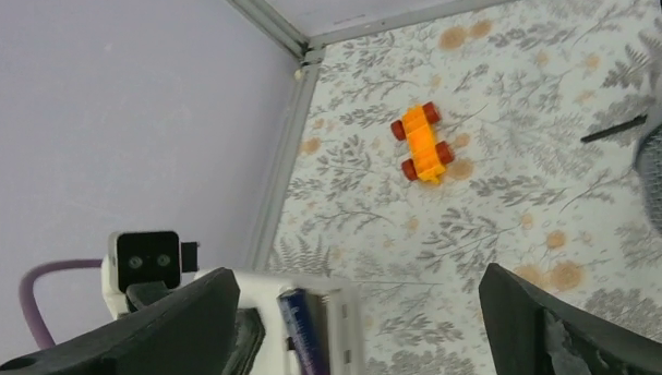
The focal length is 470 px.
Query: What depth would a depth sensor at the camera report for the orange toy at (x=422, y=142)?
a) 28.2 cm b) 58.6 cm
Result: b)
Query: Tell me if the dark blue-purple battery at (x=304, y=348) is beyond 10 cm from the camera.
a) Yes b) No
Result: a)
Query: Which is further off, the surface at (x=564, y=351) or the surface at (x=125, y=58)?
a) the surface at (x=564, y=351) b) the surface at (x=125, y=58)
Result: b)
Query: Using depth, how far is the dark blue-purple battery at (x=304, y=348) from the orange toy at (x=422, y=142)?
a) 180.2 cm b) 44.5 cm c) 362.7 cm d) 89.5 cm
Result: b)
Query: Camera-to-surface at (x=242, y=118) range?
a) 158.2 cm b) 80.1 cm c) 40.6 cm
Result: b)
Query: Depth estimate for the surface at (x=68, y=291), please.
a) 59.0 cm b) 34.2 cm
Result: a)
